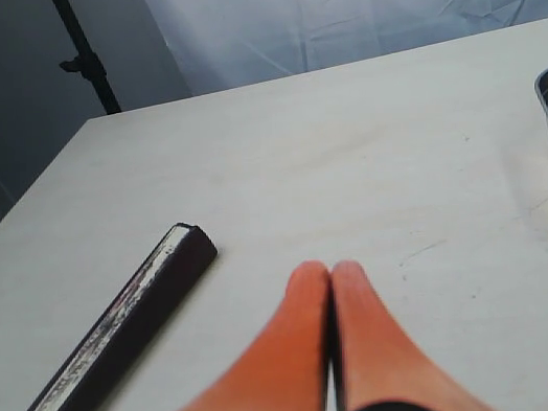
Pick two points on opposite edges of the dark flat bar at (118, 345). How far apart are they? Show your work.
Real span: about 3.9 cm
Endpoints: (93, 325), (135, 359)
Apparent span = sqrt((135 - 93)^2 + (359 - 325)^2) = 54 px
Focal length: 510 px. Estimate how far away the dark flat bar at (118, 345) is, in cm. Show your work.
Distance from the camera = focal length * real span / apparent span = 510 * 3.9 / 54 = 36.8 cm
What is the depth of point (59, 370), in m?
0.33
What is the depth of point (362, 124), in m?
0.54
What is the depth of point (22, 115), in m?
0.90
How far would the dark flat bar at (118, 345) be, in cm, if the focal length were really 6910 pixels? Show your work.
Distance from the camera = focal length * real span / apparent span = 6910 * 3.9 / 54 = 499.1 cm
